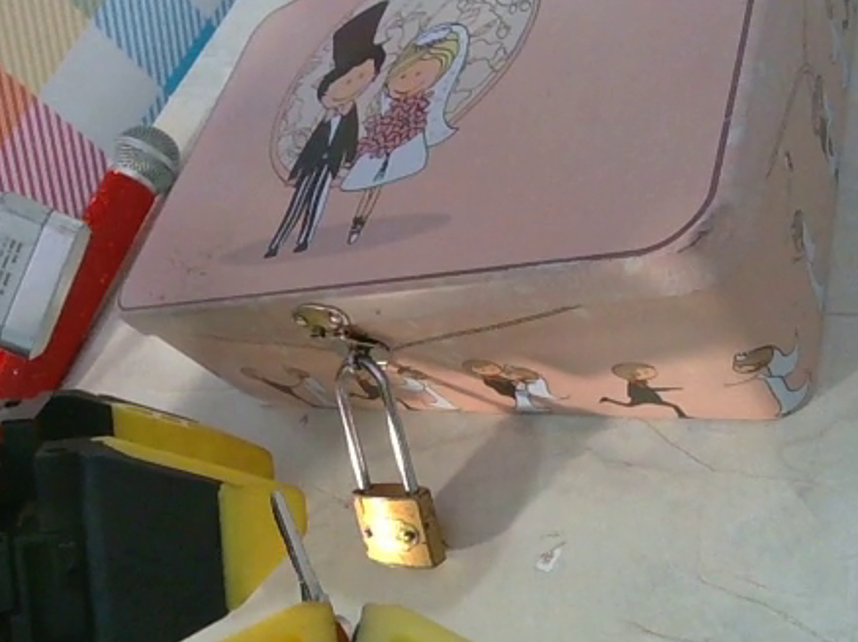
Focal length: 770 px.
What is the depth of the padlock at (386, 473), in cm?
25.9
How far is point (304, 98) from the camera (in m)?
0.306
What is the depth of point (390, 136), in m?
0.254
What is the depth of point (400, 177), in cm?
23.8
